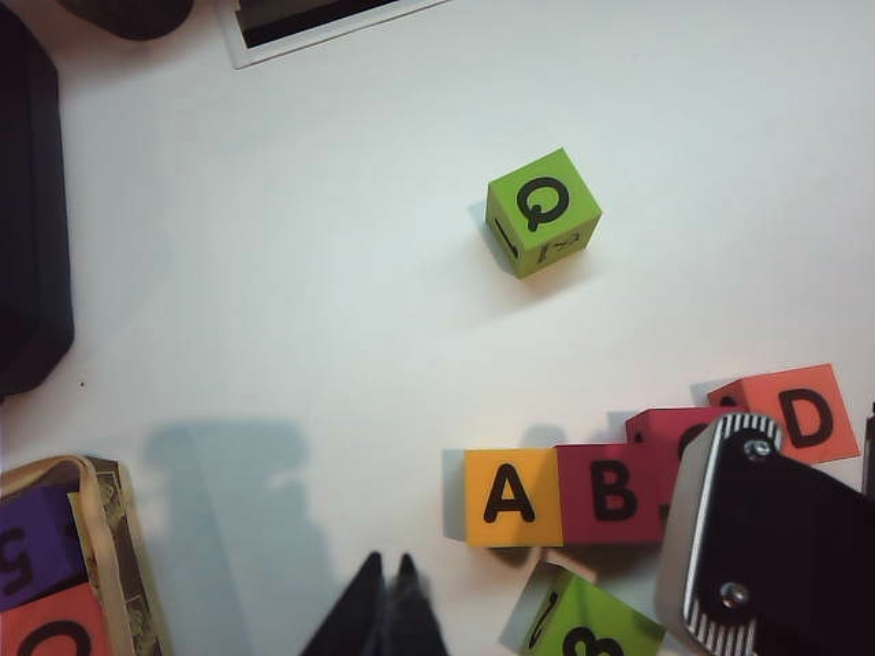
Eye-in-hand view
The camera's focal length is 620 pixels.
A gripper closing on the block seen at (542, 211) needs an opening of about 6.7 centimeters.
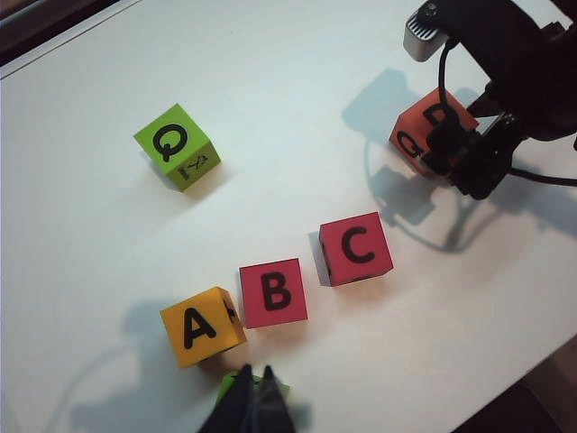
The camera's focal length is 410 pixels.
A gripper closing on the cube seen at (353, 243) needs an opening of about 5.4 centimeters.
